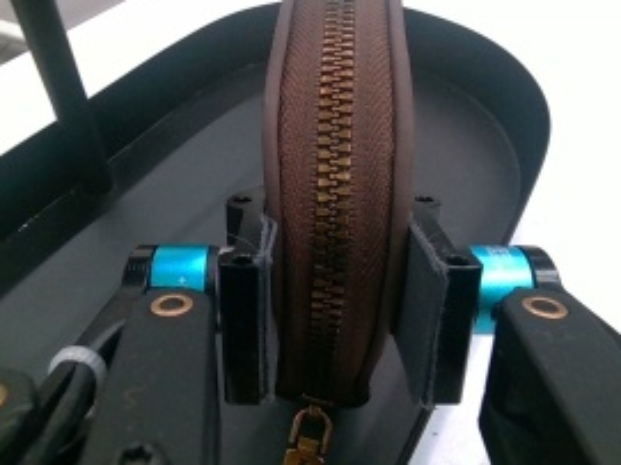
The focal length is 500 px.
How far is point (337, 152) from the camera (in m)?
0.087
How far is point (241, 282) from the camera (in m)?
0.078
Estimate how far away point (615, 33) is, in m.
0.277
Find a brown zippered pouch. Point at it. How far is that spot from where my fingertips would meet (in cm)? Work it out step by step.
Where the fingertips would meet: at (326, 257), depth: about 11.4 cm
Brown zippered pouch: at (340, 81), depth: about 8.7 cm
Ahead = object depth - fingertip depth = 8.7 - 11.4 = -2.7 cm
Right of the fingertips: about 0.0 cm
Down from the fingertips: about -3.3 cm
Distance = sqrt(ahead^2 + right^2 + down^2) = sqrt((-2.7)^2 + 0.0^2 + (-3.3)^2) = 4.3 cm
